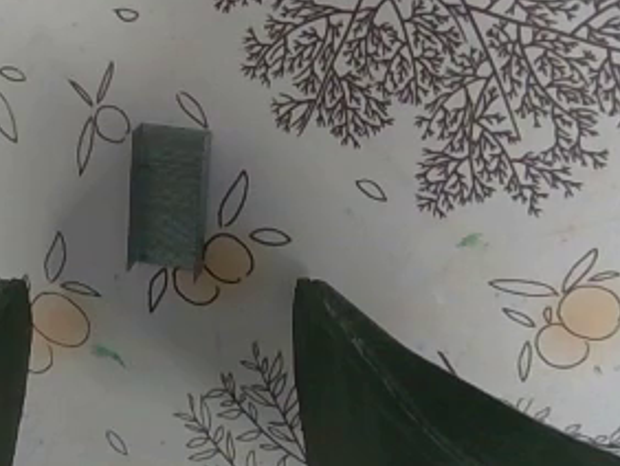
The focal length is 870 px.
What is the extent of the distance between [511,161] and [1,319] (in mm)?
83

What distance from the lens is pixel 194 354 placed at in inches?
6.42

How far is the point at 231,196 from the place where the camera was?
0.495ft

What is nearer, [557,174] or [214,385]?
[557,174]

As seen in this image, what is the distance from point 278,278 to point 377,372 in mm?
54

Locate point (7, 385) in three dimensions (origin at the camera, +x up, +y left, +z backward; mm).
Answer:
(-23, 44, -123)

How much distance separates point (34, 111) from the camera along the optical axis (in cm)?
14.9

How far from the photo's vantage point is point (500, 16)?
0.446ft

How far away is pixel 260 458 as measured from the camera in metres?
0.17

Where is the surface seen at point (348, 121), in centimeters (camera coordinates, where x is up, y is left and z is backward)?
(1.8, -0.6, -14.4)

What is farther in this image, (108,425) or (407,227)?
(108,425)

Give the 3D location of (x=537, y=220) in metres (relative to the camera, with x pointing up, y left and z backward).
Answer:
(0.002, -0.036, -0.147)

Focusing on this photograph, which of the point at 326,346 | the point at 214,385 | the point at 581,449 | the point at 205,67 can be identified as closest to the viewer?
the point at 581,449

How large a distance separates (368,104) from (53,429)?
0.09 m

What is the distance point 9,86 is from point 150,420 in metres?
0.07

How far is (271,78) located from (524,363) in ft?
0.21

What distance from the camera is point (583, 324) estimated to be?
0.15m

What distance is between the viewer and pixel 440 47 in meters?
0.14

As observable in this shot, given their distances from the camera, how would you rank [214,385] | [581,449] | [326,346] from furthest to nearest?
1. [214,385]
2. [326,346]
3. [581,449]

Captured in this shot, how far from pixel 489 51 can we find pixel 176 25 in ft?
0.16

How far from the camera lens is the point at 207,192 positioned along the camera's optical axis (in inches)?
5.94

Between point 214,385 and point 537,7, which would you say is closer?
point 537,7

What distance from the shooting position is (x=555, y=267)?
0.491 feet
